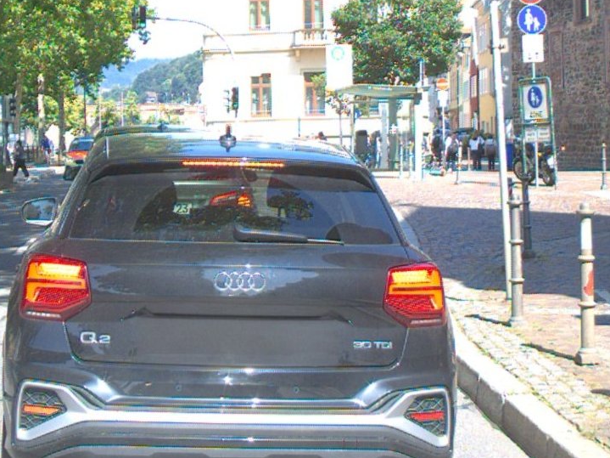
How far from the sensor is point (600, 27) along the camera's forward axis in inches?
1891

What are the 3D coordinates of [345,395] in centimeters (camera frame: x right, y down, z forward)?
(14, 56, 491)

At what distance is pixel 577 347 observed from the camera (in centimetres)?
869

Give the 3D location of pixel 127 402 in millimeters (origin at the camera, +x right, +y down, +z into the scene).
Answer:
(-625, 582, 4838)

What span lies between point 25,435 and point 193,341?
2.23 feet

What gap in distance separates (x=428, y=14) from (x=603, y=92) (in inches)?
311

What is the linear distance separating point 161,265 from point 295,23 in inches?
2535

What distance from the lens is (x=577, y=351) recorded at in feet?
28.3

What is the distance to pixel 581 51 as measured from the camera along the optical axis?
49.6 metres

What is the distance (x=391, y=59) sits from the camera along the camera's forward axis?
44.2 m

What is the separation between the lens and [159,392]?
16.0 ft

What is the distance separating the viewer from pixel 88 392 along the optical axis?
193 inches

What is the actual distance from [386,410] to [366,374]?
0.47 ft

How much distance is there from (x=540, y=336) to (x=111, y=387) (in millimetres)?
5001

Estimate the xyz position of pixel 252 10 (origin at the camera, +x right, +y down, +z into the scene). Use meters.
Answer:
(-2.63, -10.48, 68.82)

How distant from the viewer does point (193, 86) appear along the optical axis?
6860 cm

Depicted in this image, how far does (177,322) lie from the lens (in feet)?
16.3
